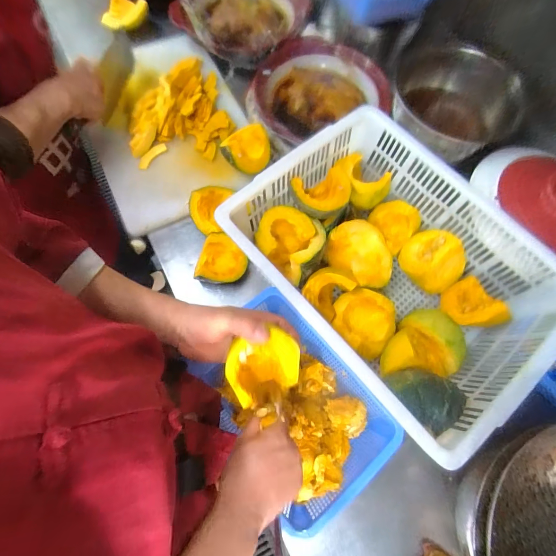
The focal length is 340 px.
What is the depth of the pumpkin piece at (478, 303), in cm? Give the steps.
Edge pixels: (457, 281), (505, 323)
Real size ≈ 11.7 cm
Apparent size = sqrt((505 - 457)^2 + (323 - 281)^2) = 64 px
Distance = focal length * real size / apparent size = 340 * 11.7 / 64 = 62.2 cm
